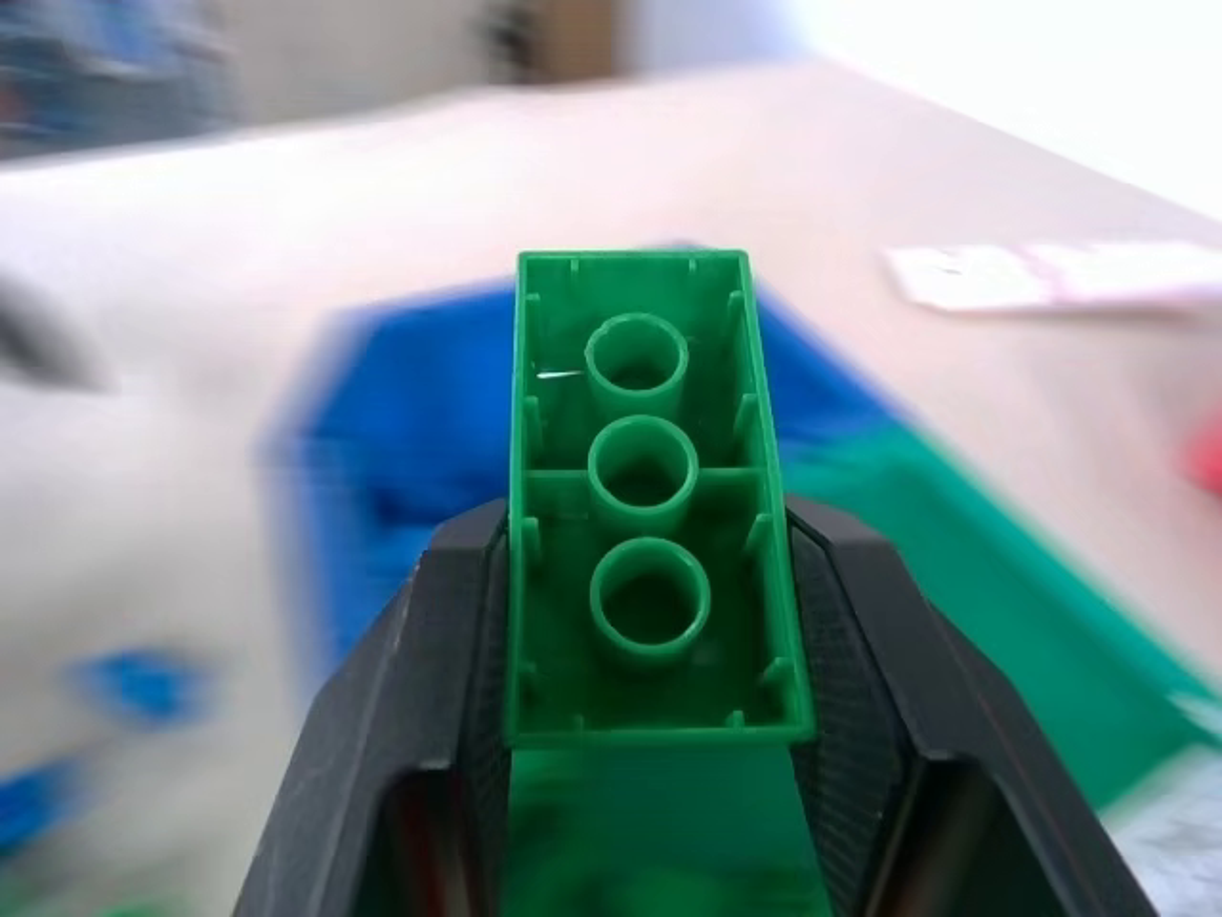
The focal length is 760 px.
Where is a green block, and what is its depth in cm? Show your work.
Pixel: (596, 602)
Opposite edges: (510, 500), (781, 495)
Apparent size = √((781 - 510)² + (500 - 495)²) = 271 px
Real size ≈ 2.8 cm
Distance = focal length × real size / apparent size = 760 × 2.8 / 271 = 7.9 cm
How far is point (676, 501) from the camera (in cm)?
8.0
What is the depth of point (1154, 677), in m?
0.162
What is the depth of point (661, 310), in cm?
9.8
